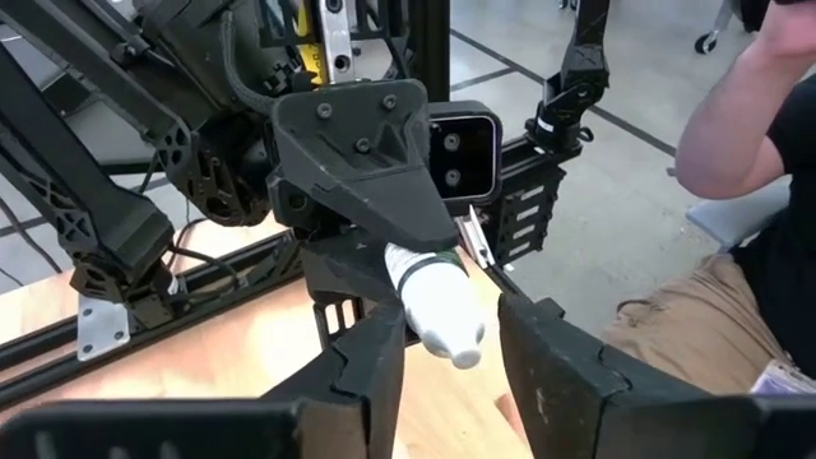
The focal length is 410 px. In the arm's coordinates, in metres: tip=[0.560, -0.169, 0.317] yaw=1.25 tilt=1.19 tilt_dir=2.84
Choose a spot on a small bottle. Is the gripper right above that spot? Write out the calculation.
Small bottle: at (434, 296)
Where the gripper would land: (449, 305)
Error right in the image ~ -0.004 m
Error up in the image ~ -0.011 m (as if seen from straight overhead; perspective puts the point's pixel above the landing spot)
Image right, in the arm's axes = (cos(yaw), sin(yaw)) = (cos(1.25), sin(1.25)) = (0.315, 0.949)
Image up, in the arm's axes = (-sin(yaw), cos(yaw)) = (-0.949, 0.315)
Move = error right * image right + error up * image up = -0.004 * (0.315, 0.949) + (-0.011) * (-0.949, 0.315) = (0.009, -0.007) m
Goal = tip + move = (0.560, -0.169) + (0.009, -0.007) = (0.569, -0.176) m
Distance to move = sqrt(0.009**2 + (-0.007)**2) = 0.011 m
Lined up (within 0.02 m)? 0.011 < 0.02, so yes
